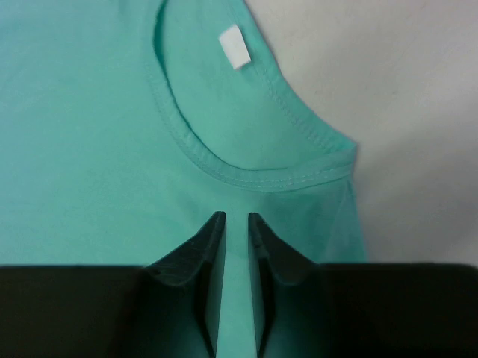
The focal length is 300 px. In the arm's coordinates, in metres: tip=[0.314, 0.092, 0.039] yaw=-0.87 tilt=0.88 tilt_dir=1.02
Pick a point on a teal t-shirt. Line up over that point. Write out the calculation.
Teal t-shirt: pixel (135, 134)
Spot straight below the gripper: (254, 205)
Gap right in the image ≈ -0.090 m
Gap up in the image ≈ 0.047 m
Image right, in the arm's axes = (cos(yaw), sin(yaw)) = (cos(-0.87), sin(-0.87)) = (0.645, -0.764)
Image up, in the arm's axes = (-sin(yaw), cos(yaw)) = (0.764, 0.645)
Move = gap right · image right + gap up · image up = -0.090 · (0.645, -0.764) + 0.047 · (0.764, 0.645) = (-0.022, 0.099) m
Goal = tip + move = (0.314, 0.092) + (-0.022, 0.099) = (0.292, 0.191) m
Distance to move = √((-0.022)² + 0.099²) = 0.101 m
Lined up already (within 0.02 m)? 0.101 ≥ 0.02, so no
